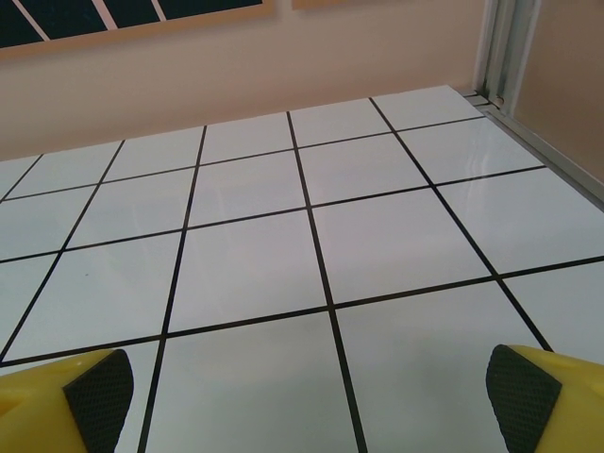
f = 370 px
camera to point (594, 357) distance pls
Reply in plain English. Looking through the camera, point (594, 357) is about 17.8 cm away.
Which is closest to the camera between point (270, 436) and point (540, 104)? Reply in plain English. Between point (270, 436) and point (540, 104), the lens is nearest to point (270, 436).
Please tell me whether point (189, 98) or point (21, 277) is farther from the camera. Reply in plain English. As for point (189, 98) and point (21, 277), the farther away is point (189, 98).
